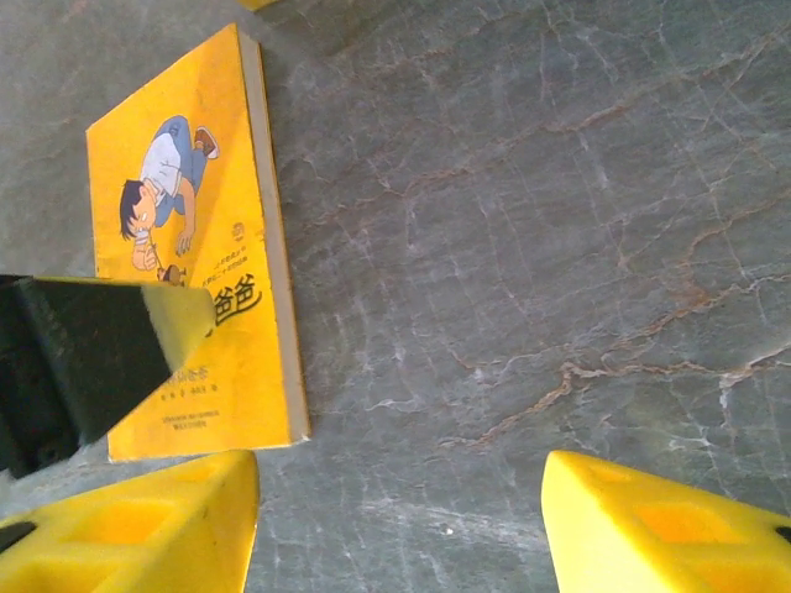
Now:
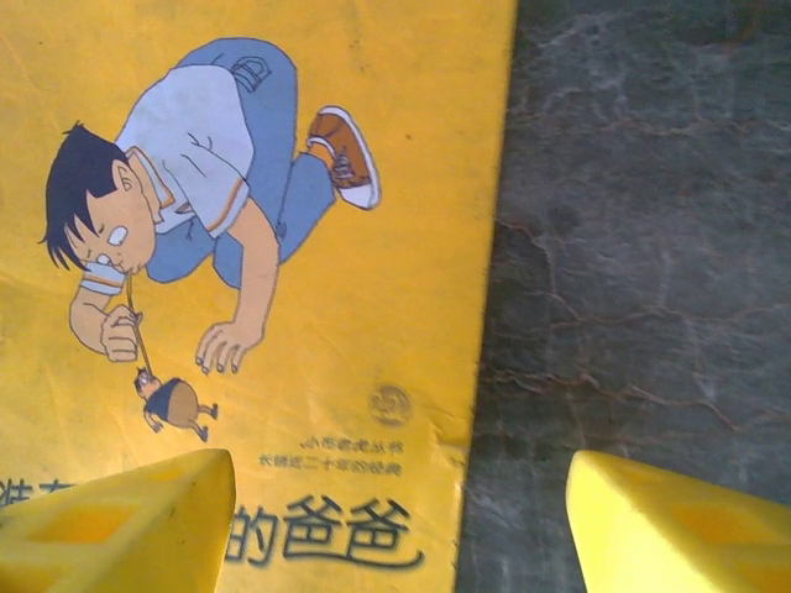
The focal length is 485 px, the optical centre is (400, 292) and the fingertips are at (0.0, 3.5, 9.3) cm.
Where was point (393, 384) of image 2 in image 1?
[237, 222]
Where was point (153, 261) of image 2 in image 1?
[156, 219]
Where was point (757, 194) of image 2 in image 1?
[373, 95]
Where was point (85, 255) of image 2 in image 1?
[135, 230]
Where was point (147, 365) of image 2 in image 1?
[160, 265]
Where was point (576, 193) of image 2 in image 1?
[313, 132]
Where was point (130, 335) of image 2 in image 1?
[153, 255]
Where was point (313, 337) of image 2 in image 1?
[210, 219]
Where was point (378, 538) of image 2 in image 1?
[246, 294]
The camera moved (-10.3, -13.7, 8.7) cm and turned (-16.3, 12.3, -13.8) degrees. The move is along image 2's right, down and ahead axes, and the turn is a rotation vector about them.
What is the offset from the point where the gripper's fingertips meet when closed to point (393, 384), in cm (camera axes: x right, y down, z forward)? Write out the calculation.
Match in image 1: (237, 222)
Lens distortion: small
With the camera's turn undone = (237, 222) rotated by (16.3, -12.3, 13.8) degrees = (131, -6)
Shift in y = -6 − 384 = -390 px
Pixels from centre = -6 − 292 = -298 px
Depth = (focal length × move down − pixels from centre × move ahead) ÷ shift = (485 × (-13.7) − (-298) × 8.7) ÷ (-390) = (-6644.5 − (-2592.6)) ÷ (-390) = -4051.9 ÷ (-390) = 10.4 cm
Right of the camera = (x − centre x) × depth ÷ focal length = (393 − 400) × 10.4 ÷ 485 = -0.2 cm
Down from the camera = (y − centre y) × depth ÷ focal length = (384 − 292) × 10.4 ÷ 485 = 2.0 cm
Offset = (right, down, depth) − fingertips = (-0.2, 2.0, 10.4) − (0.0, 3.5, 9.3) = (-0.2, -1.5, 1.1) cm
Between the fingers? no
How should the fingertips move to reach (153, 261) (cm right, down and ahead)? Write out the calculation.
Match in image 1: (156, 219)
Lens distortion: small
With the camera's turn undone = (156, 219) rotated by (16.3, -12.3, 13.8) degrees = (19, -47)
Shift in y = -47 − 261 = -308 px
Pixels from centre = -47 − 292 = -339 px
Depth = (focal length × move down − pixels from centre × move ahead) ÷ shift = (485 × (-13.7) − (-339) × 8.7) ÷ (-308) = (-6644.5 − (-2949.3)) ÷ (-308) = -3695.2 ÷ (-308) = 12.0 cm
Right of the camera = (x − centre x) × depth ÷ focal length = (153 − 400) × 12.0 ÷ 485 = -6.1 cm
Down from the camera = (y − centre y) × depth ÷ focal length = (261 − 292) × 12.0 ÷ 485 = -0.8 cm
Offset = (right, down, depth) − fingertips = (-6.1, -0.8, 12.0) − (0.0, 3.5, 9.3) = (-6.1, -4.3, 2.7) cm
Between the fingers? no
